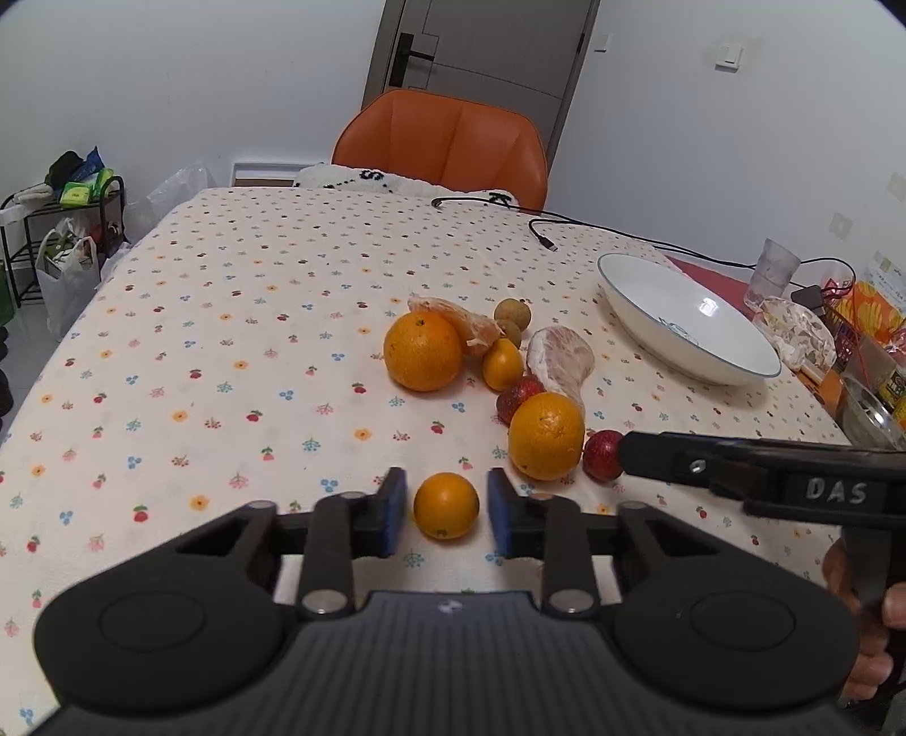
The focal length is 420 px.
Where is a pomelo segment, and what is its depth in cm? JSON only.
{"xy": [560, 362], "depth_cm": 24.7}
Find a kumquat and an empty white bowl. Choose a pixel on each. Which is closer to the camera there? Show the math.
Kumquat: at (503, 366), depth ≈ 22.7 cm
Empty white bowl: at (651, 333), depth ≈ 29.5 cm
Comparison: 22.7 < 29.5
Closer to the camera: kumquat
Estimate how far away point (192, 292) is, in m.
0.247
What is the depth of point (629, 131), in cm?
123.1
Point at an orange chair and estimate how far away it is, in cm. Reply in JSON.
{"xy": [442, 141], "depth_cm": 85.3}
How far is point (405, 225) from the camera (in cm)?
42.7
